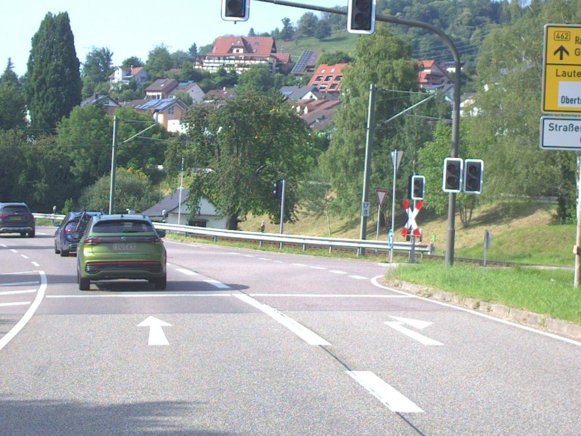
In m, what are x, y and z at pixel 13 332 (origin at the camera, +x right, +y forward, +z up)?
(-3.43, 19.00, -1.41)

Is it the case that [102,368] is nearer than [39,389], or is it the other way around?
[39,389]

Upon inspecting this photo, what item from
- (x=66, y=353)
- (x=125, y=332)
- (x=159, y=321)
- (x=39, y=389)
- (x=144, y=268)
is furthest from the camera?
(x=144, y=268)

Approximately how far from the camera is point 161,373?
14.4 m

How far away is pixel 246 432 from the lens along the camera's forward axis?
34.7ft

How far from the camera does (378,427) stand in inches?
433

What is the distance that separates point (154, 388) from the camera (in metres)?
13.2

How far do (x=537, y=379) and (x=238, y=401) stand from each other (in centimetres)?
345

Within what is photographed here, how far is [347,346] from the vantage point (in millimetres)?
17545

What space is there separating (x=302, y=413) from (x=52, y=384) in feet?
9.42

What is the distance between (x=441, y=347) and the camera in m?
17.7

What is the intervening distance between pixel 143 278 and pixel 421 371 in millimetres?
14573

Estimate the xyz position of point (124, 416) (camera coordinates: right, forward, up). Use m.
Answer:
(-1.23, 11.36, -1.46)

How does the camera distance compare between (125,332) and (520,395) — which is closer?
(520,395)

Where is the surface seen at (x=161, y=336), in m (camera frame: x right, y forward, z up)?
(-1.57, 18.59, -1.43)

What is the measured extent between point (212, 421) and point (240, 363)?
4.13m

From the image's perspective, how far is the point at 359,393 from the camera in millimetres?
13027

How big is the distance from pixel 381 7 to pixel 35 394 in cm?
2384

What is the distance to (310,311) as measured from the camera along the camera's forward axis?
2331 centimetres

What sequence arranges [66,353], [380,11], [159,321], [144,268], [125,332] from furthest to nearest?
[380,11] → [144,268] → [159,321] → [125,332] → [66,353]

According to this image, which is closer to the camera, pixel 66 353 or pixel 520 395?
pixel 520 395

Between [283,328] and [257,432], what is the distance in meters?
9.33

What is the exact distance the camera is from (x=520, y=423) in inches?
446
